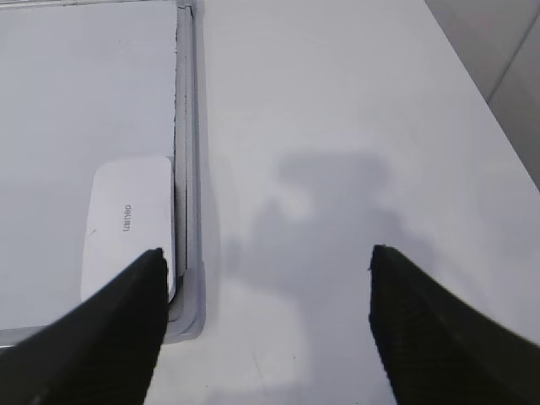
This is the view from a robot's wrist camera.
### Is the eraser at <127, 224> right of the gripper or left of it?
left

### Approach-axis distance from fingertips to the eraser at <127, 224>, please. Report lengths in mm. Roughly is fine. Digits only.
170

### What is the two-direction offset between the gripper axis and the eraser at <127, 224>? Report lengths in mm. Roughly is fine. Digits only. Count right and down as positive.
[-100, 78]

